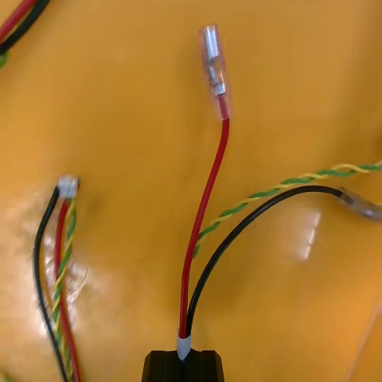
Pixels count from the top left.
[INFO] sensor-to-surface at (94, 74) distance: 8 centimeters
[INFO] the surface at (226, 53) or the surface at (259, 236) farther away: the surface at (259, 236)
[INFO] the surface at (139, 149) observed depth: 9 centimeters
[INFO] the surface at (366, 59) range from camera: 9 centimeters
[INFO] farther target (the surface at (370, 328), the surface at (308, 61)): the surface at (370, 328)
